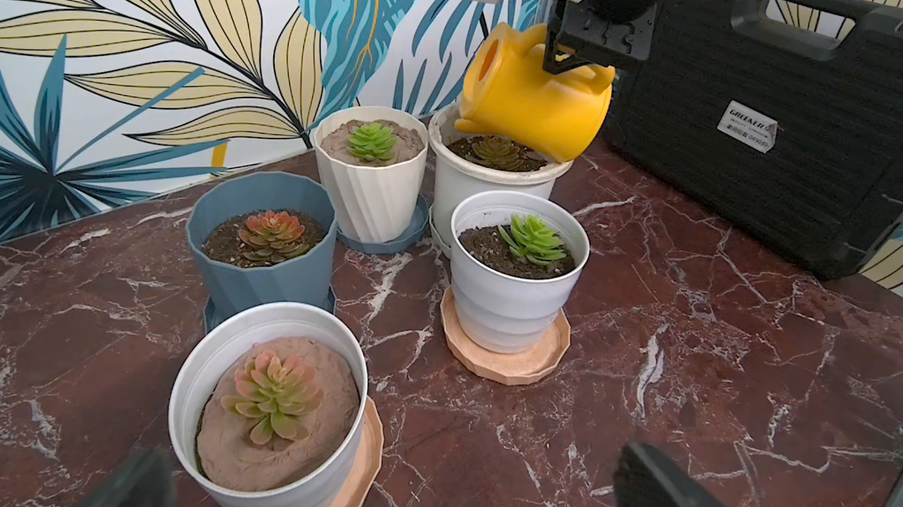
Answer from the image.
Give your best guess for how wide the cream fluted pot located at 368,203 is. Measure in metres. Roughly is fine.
0.12

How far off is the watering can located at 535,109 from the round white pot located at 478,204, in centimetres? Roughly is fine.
11

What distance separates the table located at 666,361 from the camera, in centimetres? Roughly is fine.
49

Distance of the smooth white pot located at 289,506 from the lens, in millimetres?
286

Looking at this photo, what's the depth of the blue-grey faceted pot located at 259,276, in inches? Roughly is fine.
15

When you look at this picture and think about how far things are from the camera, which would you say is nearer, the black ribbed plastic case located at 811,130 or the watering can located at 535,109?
watering can

